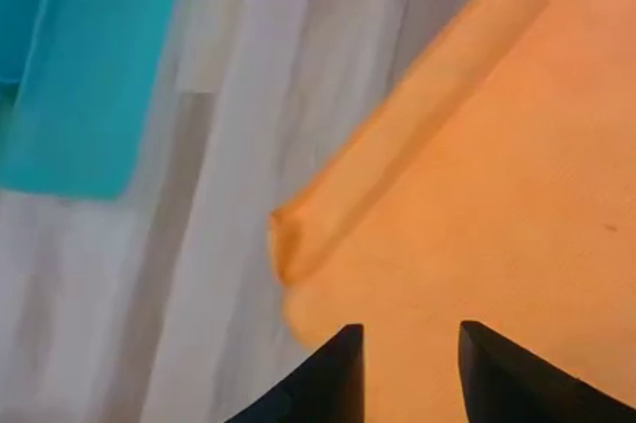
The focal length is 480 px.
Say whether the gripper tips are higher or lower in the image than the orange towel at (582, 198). lower
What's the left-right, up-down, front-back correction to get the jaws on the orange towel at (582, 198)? right: 0.066 m, then up: 0.019 m, then forward: 0.069 m
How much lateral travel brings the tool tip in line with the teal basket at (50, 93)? left: 0.162 m
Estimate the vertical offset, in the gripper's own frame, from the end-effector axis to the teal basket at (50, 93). up: 0.054 m
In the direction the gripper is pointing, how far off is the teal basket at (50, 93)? about 0.146 m
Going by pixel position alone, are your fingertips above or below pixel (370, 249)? below
